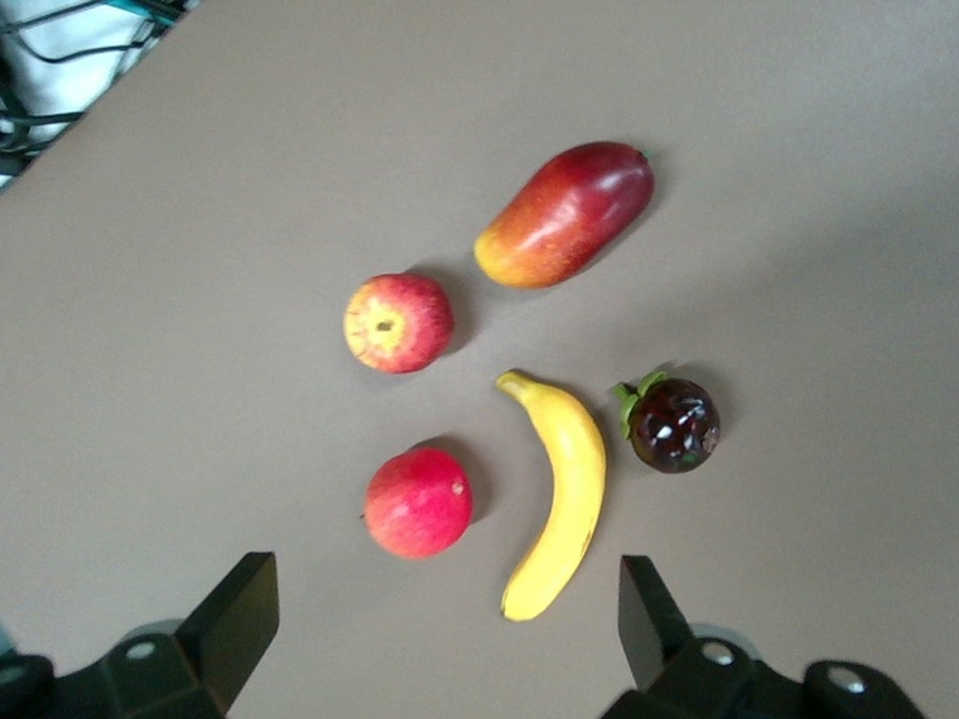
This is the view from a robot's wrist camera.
Q: Starting a slow downward pan at the top of the picture, which would a viewer see before the other: the apple or the banana?
A: The apple.
Q: If you cut the photo vertically between the apple and the banana, would the banana be on the right-hand piece?
A: Yes.
Q: Which is safer from a crop that removes the bottom part of the photo, the apple or the plain red fruit near (420,505)?
A: The apple.
Q: Shove the apple toward the banana: does it go right or left in this picture?
A: Right.
